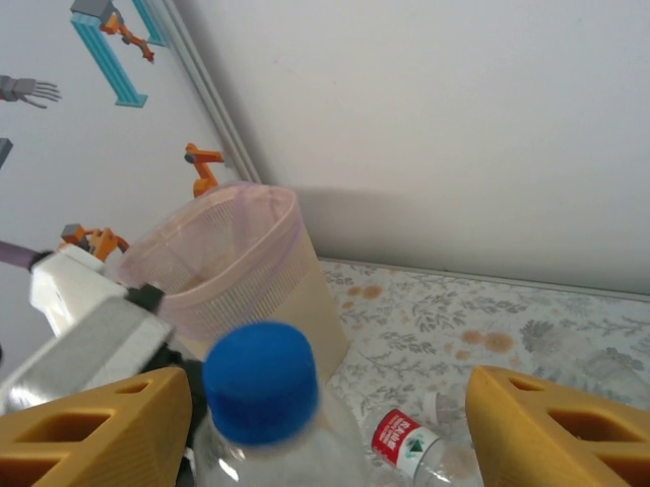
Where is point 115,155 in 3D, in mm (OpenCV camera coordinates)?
(-366, -151, 690)

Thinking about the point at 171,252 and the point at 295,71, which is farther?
the point at 295,71

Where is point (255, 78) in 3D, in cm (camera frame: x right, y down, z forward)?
(-14.1, -32.8, 79.6)

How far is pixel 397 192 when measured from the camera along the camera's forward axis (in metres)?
0.780

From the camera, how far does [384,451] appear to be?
0.485m

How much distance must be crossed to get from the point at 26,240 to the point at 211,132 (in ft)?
1.293

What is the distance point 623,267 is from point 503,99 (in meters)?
0.328

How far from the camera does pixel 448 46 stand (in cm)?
56.0

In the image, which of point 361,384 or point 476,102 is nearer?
point 476,102

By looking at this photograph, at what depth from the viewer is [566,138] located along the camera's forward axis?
1.802 feet

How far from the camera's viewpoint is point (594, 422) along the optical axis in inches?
2.79

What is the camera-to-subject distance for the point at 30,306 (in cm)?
60.8

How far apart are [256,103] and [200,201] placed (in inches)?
10.92

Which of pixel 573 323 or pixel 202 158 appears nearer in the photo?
pixel 573 323

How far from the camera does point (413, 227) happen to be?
814mm

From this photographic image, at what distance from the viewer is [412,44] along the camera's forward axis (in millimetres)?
585

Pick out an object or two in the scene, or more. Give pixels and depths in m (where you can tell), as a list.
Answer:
- bin (233, 264)
- blue cap (259, 380): 0.099 m

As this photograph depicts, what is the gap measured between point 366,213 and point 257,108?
0.322 metres
